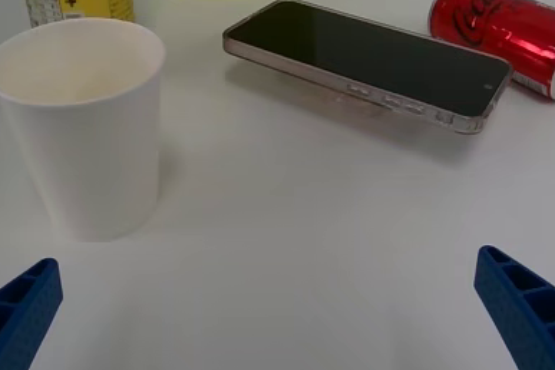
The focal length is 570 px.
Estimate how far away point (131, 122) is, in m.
0.222
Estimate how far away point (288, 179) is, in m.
0.295
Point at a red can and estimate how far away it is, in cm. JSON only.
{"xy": [542, 49], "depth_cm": 34.7}
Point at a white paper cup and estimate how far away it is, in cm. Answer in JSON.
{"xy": [85, 115], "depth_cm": 20.5}
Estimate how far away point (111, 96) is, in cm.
20.7
